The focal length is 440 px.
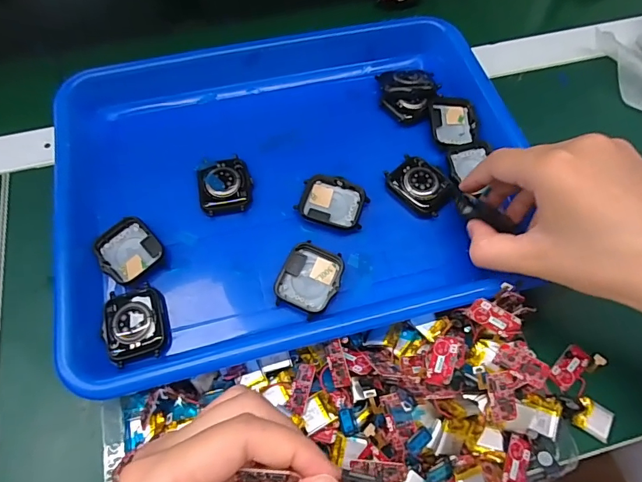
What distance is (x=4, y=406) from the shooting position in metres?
0.271

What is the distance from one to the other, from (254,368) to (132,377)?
70mm

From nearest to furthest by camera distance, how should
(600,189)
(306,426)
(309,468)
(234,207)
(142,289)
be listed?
(309,468), (600,189), (306,426), (142,289), (234,207)

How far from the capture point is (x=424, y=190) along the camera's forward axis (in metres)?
0.309

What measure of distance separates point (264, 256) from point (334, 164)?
9.1 centimetres

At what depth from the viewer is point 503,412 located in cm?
25.6

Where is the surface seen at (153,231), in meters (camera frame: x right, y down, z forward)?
(-0.114, -0.007, 0.292)

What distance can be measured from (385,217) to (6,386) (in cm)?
27.4

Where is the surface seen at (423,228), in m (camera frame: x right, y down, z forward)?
(0.071, -0.009, 0.308)

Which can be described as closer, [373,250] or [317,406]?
[317,406]

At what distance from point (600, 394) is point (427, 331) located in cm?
11.8

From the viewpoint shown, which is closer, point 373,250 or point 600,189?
point 600,189

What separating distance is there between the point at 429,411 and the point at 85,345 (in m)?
0.202

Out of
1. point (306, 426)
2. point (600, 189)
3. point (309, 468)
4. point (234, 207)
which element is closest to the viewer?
point (309, 468)

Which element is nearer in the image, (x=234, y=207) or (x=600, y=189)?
(x=600, y=189)

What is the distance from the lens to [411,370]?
10.23 inches

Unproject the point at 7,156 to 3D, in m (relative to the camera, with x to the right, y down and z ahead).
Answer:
(-0.283, -0.076, 0.383)

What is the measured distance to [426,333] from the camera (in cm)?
27.5

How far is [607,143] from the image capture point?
0.226 meters

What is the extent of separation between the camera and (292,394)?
25.8cm

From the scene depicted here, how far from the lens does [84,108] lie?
31.3 centimetres

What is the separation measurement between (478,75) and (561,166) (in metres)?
0.159

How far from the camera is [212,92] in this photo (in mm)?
353
